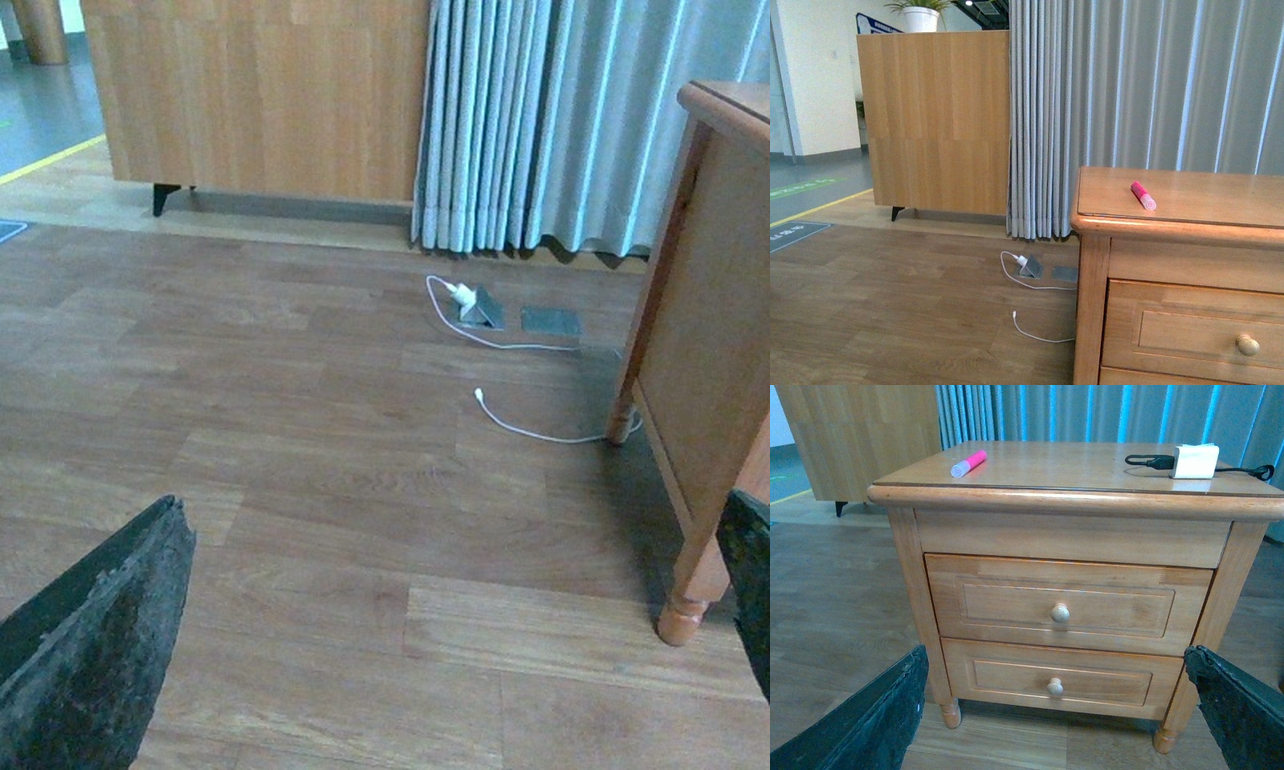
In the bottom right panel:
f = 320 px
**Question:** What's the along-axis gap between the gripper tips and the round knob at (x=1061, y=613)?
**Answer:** About 27.3 cm

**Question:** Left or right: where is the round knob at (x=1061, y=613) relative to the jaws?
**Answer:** Right

